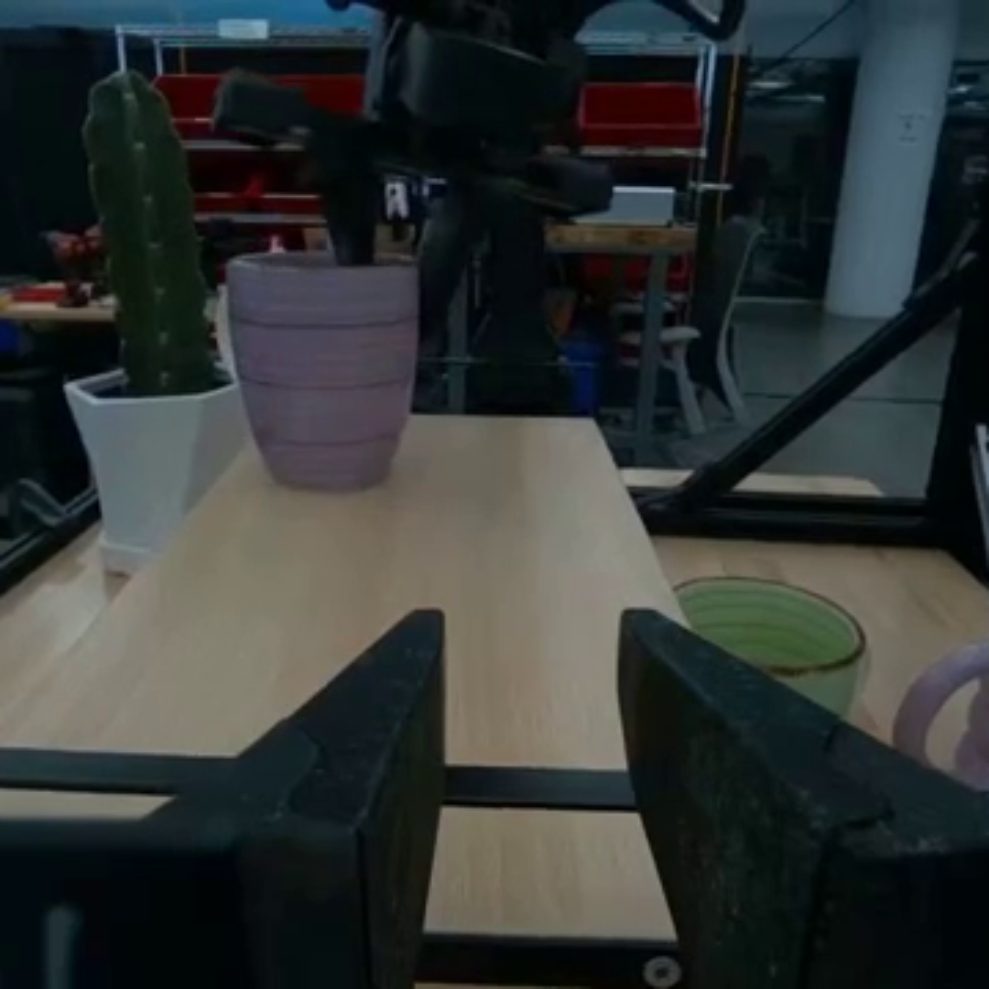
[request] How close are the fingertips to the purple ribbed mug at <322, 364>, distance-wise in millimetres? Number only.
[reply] 305
